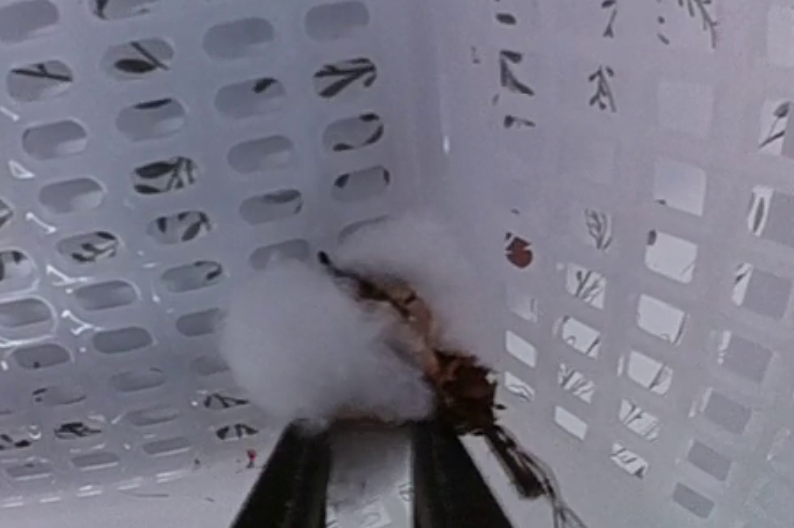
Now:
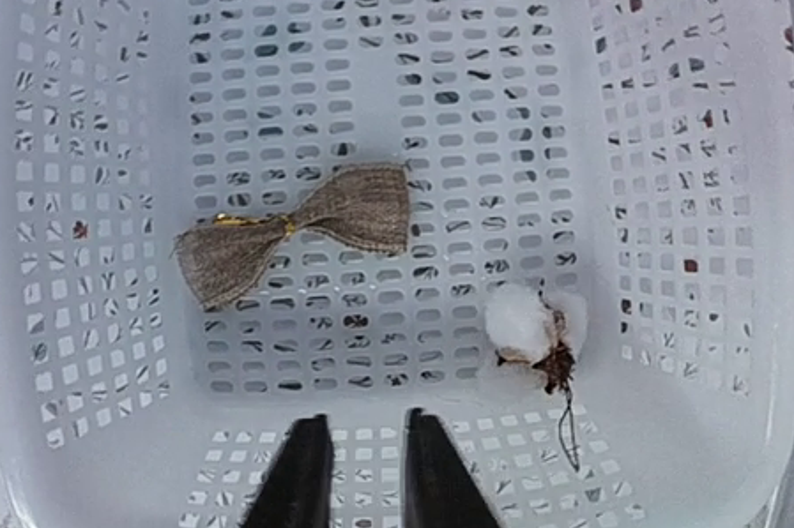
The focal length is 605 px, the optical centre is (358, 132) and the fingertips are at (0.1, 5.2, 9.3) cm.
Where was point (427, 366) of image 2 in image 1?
[77, 445]
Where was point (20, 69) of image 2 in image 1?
out of view
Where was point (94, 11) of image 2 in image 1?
out of view
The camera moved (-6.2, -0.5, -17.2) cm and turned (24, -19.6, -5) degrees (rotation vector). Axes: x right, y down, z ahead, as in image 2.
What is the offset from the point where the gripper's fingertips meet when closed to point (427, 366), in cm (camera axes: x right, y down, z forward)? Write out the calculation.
Match in image 1: (77, 445)
Lens distortion: large, but it mostly cancels out here
Corrected for the turn = (77, 445) rotated by (-24, 19.6, 5) degrees = (204, 781)
Disparity in y = 781 - 366 = 415 px
Pixels from centre = 781 - 132 = 649 px
Depth = (focal length * move down - pixels from centre * move ahead) / disparity = (605 * (-0.5) - 649 * (-17.2)) / 415 = (-302.5 - (-11162.8)) / 415 = 10860.3 / 415 = 26.2 cm
Right of the camera ~ 3.2 cm
Down from the camera ~ 10.8 cm
From the fingertips = (right, down, depth) - fingertips = (3.2, 10.8, 26.2) - (0.1, 5.2, 9.3) = (3.1, 5.6, 16.9) cm
Is that point where the fingertips would close? no
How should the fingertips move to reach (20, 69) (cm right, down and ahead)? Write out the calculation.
Match in image 1: out of view, so can't triangulate
Depth ~ 18.5 cm
Right of the camera ~ -11.6 cm
Down from the camera ~ -2.2 cm
From the fingertips = (right, down, depth) - fingertips = (-11.6, -2.2, 18.5) - (0.1, 5.2, 9.3) = (-11.7, -7.4, 9.2) cm
Is that point where the fingertips would close? no
